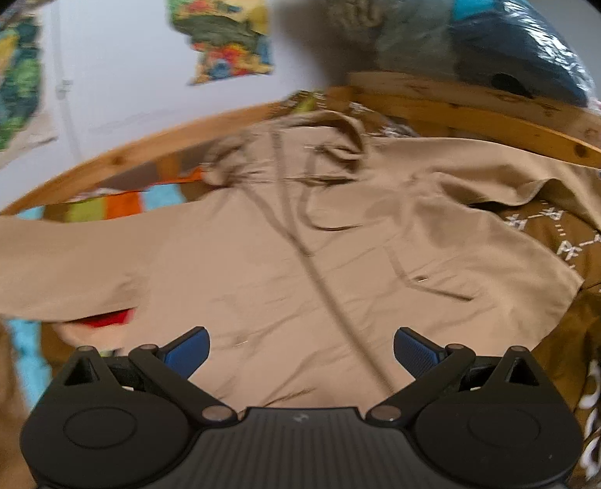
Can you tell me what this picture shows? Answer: A garment with a hood and a zip is spread out on a patterned cover by a wooden frame, with a black two-fingered gripper in the foreground.
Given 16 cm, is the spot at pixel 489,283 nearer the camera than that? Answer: Nope
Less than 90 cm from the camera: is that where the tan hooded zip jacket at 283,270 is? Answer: Yep
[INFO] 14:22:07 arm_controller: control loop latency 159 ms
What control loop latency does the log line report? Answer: 159 ms
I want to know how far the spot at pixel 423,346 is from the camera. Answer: About 10.3 cm
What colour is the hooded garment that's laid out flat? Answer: It is tan.
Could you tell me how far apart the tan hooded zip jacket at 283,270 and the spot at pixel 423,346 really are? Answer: About 32.1 cm
